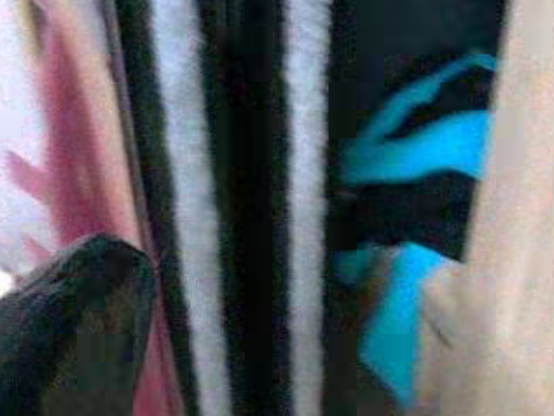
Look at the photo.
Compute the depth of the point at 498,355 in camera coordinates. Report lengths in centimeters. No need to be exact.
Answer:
35 centimeters.
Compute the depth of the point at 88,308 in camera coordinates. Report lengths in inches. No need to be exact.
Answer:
3 inches.
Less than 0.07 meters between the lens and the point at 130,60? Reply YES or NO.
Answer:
NO.
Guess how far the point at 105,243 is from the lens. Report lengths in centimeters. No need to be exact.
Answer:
9 centimeters.
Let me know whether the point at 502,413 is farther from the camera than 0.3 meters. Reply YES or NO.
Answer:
YES.
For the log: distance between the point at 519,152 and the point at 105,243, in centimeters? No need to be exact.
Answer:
23 centimeters.
